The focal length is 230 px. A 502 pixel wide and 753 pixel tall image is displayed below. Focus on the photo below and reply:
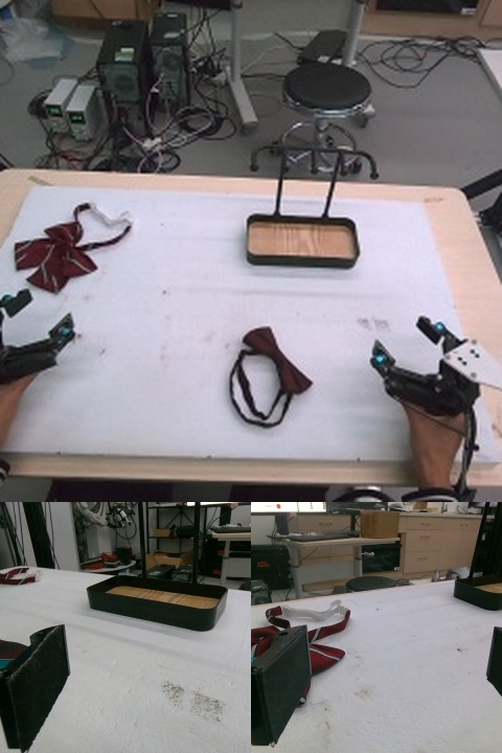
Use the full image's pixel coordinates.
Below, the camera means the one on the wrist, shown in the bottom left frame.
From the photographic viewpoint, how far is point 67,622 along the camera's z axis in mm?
319

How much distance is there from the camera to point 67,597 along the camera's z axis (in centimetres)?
41.4

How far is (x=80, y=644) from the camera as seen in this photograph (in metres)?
0.263

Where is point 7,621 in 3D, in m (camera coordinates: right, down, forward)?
(-0.169, -0.008, 0.336)

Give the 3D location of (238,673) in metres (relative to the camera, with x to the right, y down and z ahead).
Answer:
(0.101, 0.041, 0.198)

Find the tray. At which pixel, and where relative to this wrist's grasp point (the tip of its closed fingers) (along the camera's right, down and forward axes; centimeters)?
(157, 609), offset (2.6, -3.0, 17.8)

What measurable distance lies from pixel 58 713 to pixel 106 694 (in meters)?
0.038

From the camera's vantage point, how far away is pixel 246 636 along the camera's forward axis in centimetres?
25.2

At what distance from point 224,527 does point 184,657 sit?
1.464 m

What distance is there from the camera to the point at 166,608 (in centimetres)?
28.1

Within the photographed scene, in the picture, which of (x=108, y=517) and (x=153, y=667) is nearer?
(x=153, y=667)

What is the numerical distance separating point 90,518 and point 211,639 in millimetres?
2664

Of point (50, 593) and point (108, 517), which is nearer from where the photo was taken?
point (50, 593)

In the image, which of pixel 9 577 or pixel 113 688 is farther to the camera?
pixel 9 577

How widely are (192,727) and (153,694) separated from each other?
0.042 m

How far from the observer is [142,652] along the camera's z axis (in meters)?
0.240

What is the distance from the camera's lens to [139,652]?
0.240 meters

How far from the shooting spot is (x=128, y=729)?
0.512 ft
